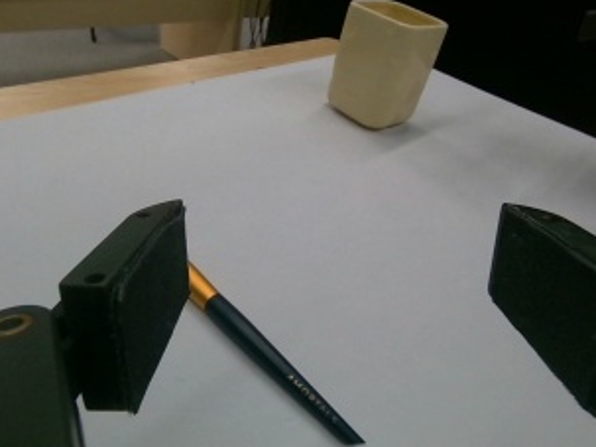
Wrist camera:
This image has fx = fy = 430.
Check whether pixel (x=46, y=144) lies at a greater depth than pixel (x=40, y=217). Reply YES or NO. YES
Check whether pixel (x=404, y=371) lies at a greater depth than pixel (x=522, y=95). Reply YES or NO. NO
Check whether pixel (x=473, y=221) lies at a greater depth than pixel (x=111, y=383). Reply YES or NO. YES
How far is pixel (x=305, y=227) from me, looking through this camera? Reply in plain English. 317 mm or so.
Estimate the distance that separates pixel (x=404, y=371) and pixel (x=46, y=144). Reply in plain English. Close to 309 mm.
